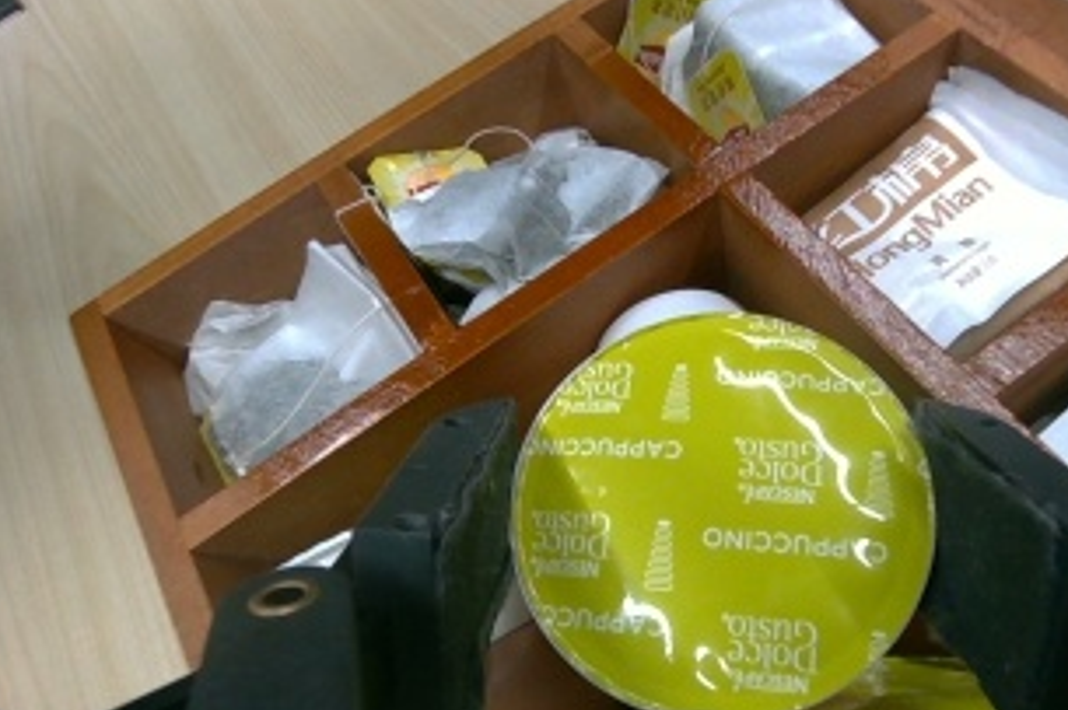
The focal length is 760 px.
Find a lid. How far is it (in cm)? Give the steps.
Pixel: (723, 515)
Endpoints: (512, 519), (929, 519)
Span in pixels = 929 - 512 = 417 px
Real span: about 4.5 cm
Distance = focal length * real span / span in pixels = 760 * 4.5 / 417 = 8.2 cm
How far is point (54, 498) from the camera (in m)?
0.204
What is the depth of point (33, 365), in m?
0.225
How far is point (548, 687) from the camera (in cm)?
12.1
